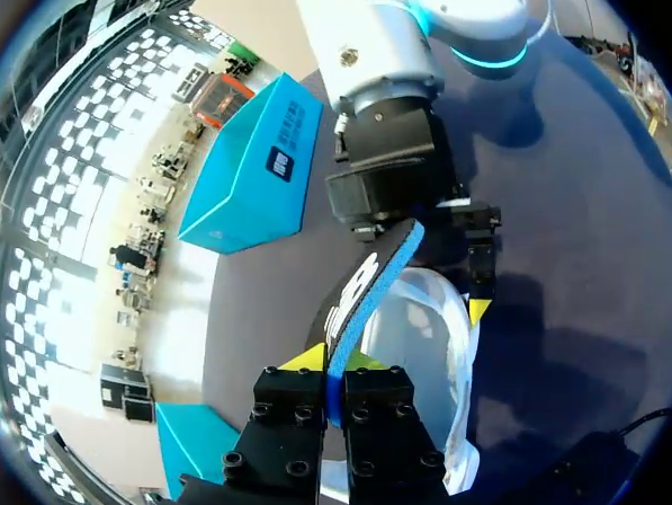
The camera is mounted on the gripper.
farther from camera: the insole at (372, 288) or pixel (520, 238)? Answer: Pixel (520, 238).
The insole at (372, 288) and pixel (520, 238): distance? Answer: About 20.6 cm.
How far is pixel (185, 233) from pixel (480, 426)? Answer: About 59.0 cm.
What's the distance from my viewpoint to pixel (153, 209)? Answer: About 591.8 cm.
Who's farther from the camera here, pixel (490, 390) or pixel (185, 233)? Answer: Pixel (185, 233).
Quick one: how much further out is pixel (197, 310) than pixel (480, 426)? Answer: About 255.6 cm.
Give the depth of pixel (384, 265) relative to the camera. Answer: About 9.4 cm.
